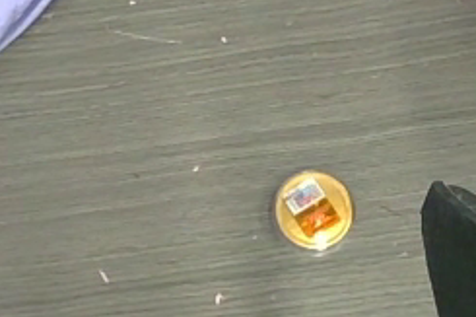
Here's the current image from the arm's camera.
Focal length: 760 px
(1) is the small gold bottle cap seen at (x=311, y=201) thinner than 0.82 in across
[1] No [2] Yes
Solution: 1
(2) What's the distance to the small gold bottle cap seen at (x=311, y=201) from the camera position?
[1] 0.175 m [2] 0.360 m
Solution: 2
